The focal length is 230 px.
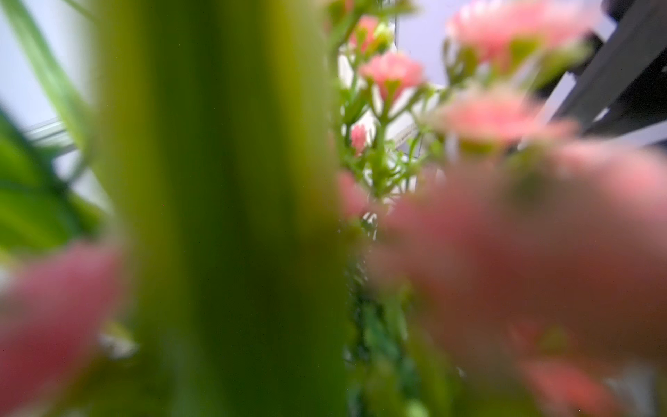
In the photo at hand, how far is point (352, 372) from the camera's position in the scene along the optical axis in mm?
76

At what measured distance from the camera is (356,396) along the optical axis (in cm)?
7.6

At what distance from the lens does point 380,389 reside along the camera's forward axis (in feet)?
0.21

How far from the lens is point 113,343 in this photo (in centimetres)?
4.4

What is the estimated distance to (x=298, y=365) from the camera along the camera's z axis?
66 millimetres

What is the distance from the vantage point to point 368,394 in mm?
67

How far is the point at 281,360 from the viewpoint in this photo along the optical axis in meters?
0.07
